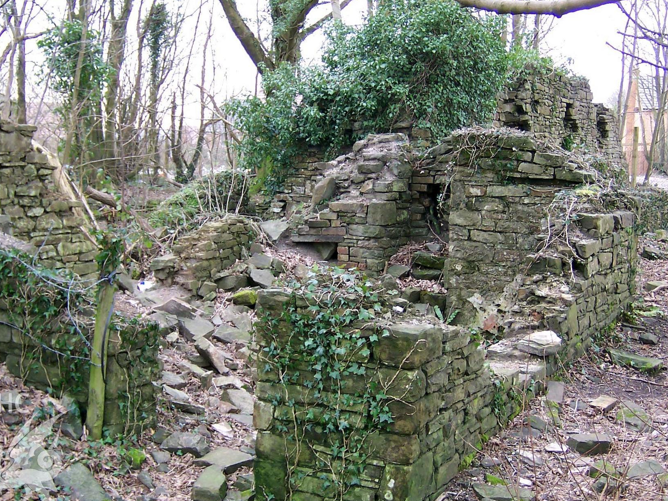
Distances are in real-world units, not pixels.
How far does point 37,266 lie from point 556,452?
4.75 meters

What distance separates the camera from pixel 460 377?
178 inches

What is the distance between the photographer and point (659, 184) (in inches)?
820

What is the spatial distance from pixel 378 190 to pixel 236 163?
238 inches

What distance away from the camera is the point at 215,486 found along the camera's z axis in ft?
15.0

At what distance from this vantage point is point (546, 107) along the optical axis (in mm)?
12960

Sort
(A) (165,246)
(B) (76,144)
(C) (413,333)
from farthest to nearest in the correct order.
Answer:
(B) (76,144), (A) (165,246), (C) (413,333)

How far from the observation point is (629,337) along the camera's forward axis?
7.66 metres

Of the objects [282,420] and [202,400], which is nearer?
[282,420]

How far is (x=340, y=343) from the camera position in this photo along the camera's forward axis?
3.99m

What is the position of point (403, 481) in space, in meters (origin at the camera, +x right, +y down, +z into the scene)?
(0.44, 1.46, 3.87)

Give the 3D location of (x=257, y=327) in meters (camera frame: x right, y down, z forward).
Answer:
(-0.53, 0.54, 4.25)

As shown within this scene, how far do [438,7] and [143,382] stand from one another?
32.1 ft

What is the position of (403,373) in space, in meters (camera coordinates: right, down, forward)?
(0.44, 0.77, 3.85)

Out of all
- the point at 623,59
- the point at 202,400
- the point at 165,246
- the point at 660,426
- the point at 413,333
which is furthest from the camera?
the point at 623,59

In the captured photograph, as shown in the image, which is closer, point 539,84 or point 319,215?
point 319,215

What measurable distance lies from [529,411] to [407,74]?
8.88 metres

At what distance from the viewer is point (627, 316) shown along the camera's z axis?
8.26 meters

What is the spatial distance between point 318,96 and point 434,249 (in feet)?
15.4

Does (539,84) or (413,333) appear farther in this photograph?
(539,84)

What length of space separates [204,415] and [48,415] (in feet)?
4.82

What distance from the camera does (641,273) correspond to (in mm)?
9942

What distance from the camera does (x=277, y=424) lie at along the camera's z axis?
4.24 m
